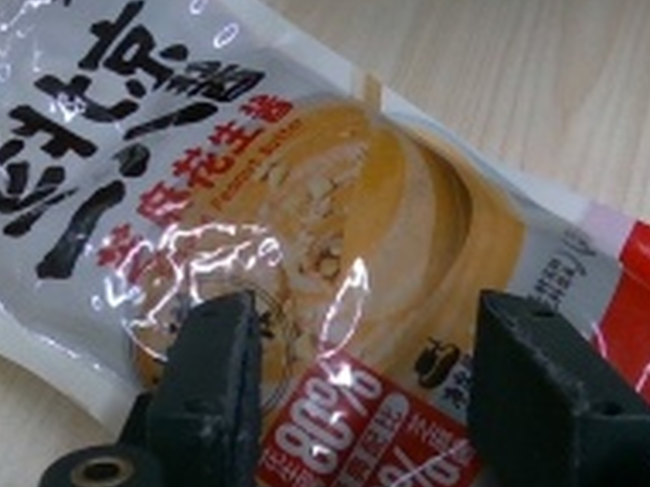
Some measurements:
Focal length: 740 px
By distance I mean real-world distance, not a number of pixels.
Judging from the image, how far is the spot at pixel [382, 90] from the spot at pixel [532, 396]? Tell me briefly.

About 3.5 inches apart.

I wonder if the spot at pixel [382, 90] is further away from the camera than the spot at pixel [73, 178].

Yes

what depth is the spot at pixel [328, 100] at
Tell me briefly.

The spot at pixel [328, 100] sits about 5.5 inches away.

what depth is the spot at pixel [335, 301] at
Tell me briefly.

4.5 inches from the camera.

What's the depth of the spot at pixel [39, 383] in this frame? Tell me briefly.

About 4.7 inches.

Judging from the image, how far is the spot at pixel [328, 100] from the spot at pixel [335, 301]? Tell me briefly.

They're about 1.7 inches apart.

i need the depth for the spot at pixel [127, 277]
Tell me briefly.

Estimated at 4.5 inches.

